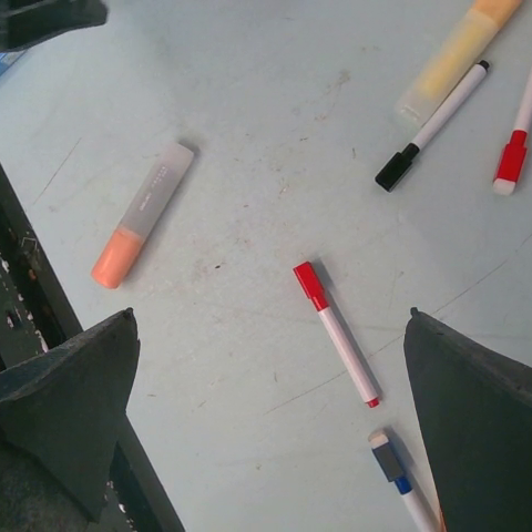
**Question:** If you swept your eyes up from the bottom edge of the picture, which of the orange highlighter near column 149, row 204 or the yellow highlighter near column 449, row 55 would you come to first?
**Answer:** the orange highlighter

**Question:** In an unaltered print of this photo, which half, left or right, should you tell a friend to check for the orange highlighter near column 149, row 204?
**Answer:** left

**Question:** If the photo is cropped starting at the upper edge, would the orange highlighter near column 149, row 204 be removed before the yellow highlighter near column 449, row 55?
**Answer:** no

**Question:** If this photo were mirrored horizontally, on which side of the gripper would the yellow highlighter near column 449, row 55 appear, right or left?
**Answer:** left

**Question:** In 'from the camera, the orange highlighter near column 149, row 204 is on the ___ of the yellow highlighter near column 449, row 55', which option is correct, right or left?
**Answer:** left

